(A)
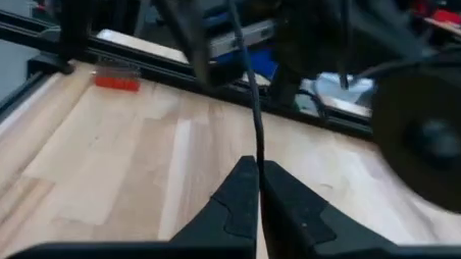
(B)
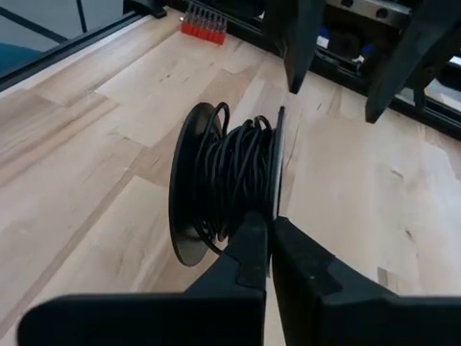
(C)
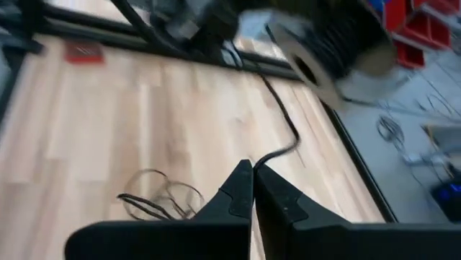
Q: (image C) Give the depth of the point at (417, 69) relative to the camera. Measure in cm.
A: Depth: 311.3 centimeters.
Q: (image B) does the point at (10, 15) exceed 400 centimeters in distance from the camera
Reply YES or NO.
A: NO
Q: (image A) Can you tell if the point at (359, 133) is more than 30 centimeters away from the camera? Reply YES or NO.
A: YES
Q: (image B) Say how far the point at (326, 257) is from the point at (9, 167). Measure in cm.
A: 24.1 centimeters or so.
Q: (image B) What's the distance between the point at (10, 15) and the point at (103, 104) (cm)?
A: Around 186.5 centimeters, point to point.
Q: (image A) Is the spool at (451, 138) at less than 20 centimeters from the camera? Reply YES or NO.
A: YES
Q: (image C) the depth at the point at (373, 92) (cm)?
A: That's 286.1 centimeters.
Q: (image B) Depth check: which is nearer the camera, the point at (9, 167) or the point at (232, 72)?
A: The point at (9, 167) is the nearer one.
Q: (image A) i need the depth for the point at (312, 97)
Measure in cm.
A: The depth is 59.7 centimeters.
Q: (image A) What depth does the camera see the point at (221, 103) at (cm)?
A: That's 55.3 centimeters.
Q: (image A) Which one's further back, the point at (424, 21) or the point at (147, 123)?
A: The point at (424, 21) is more distant.
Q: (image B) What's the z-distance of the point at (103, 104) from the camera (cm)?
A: Looks like 30.2 centimeters.
